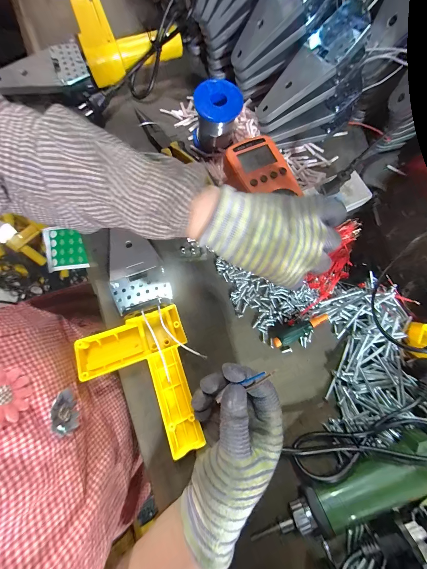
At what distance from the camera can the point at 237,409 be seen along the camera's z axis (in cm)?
19.4

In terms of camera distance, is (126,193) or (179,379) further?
(179,379)

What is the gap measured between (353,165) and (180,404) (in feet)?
1.07

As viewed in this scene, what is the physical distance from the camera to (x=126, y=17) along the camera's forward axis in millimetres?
371

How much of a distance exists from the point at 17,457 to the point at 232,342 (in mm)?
209

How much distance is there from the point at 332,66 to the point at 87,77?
0.32m

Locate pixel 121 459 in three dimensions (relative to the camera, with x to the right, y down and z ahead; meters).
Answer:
(-0.103, 0.190, 0.245)

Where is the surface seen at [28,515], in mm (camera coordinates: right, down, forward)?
(-129, 160, 155)

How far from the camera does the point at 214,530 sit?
0.19 meters

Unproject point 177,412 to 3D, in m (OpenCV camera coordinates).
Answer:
(-0.038, 0.132, 0.232)

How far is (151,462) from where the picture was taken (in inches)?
9.68

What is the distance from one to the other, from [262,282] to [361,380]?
16.6 cm

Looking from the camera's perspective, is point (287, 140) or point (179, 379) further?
point (287, 140)

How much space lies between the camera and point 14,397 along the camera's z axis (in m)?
0.16

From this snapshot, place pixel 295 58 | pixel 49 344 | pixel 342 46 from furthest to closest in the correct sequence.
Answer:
pixel 295 58
pixel 342 46
pixel 49 344

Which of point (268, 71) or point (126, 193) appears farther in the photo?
point (268, 71)

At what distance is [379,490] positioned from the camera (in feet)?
0.77

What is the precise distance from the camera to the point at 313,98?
0.27 metres

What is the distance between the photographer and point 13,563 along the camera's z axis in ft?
0.47

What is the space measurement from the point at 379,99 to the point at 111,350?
51.5 cm

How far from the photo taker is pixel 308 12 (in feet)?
0.78

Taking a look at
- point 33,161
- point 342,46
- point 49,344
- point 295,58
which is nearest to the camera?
point 33,161

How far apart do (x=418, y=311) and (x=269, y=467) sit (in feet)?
0.88
